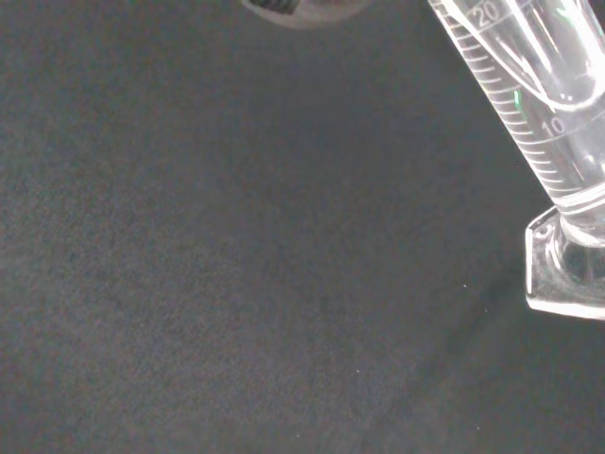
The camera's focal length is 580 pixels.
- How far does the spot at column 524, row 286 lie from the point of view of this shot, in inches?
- About 11 inches
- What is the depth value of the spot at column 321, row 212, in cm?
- About 27 centimeters
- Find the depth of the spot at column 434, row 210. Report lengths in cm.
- About 28 centimeters
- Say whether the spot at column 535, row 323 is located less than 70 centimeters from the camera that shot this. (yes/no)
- Yes
